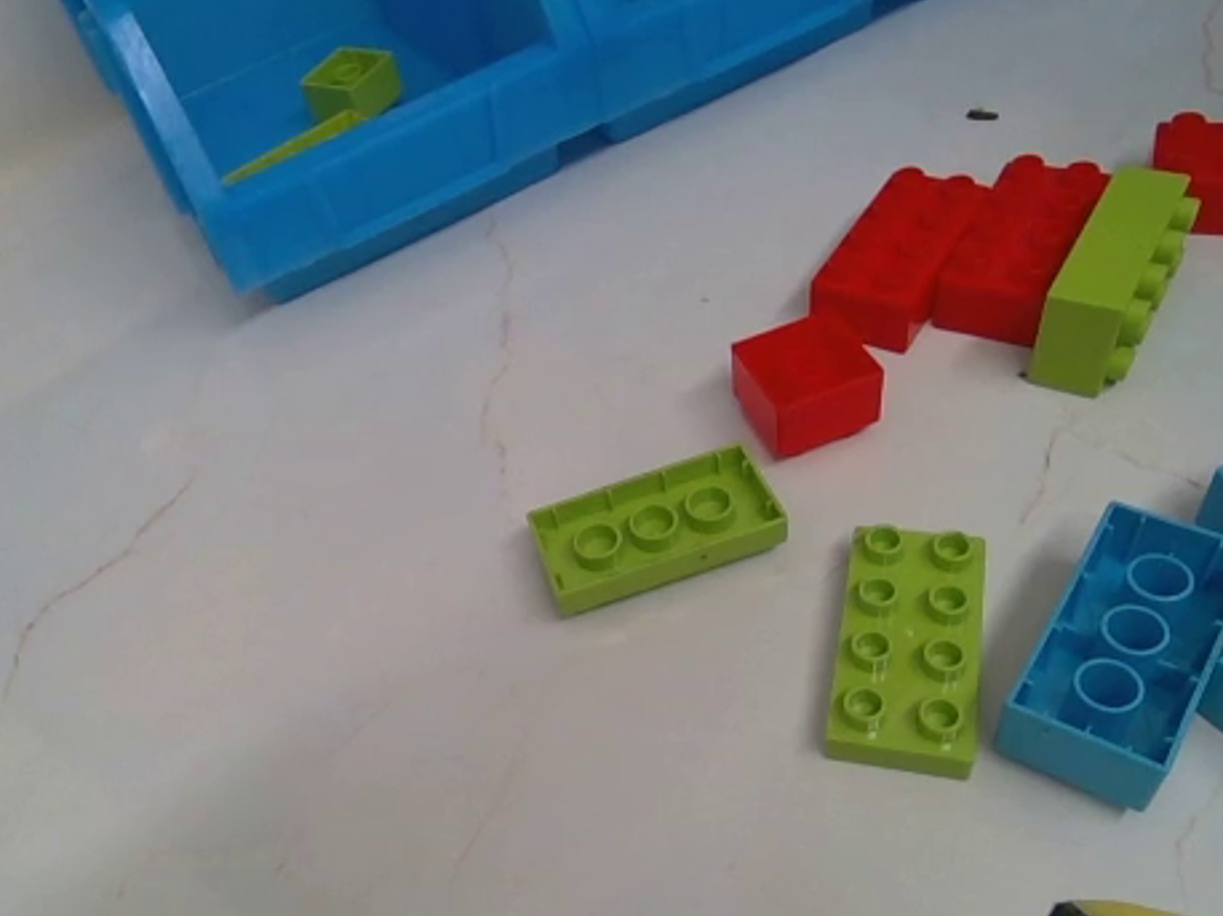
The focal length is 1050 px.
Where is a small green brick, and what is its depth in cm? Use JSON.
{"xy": [1130, 249], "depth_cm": 28.1}
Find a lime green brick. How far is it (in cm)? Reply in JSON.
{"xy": [359, 81], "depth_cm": 45.0}
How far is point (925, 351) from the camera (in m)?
0.316
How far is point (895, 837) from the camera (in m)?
0.228
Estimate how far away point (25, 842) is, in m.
0.277
